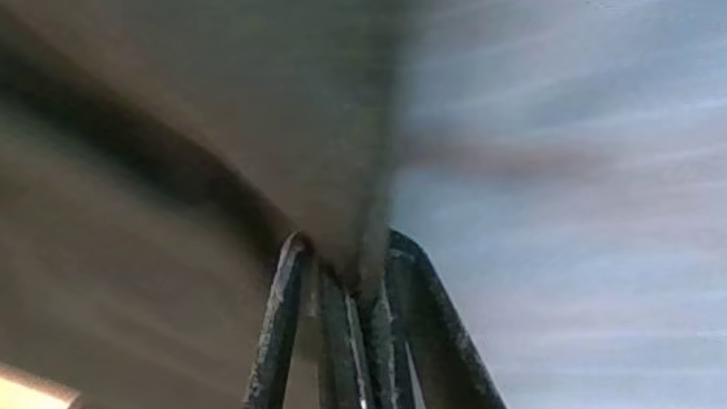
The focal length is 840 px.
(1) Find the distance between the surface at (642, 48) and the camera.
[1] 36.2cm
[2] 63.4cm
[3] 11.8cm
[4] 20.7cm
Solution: 3
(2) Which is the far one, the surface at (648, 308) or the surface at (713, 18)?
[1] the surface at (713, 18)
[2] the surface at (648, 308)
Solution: 2
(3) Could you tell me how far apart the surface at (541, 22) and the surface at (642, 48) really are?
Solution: 1.4cm
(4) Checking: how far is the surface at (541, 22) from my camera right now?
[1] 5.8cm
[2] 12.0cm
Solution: 2
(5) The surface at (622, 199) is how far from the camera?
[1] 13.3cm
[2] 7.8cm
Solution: 1
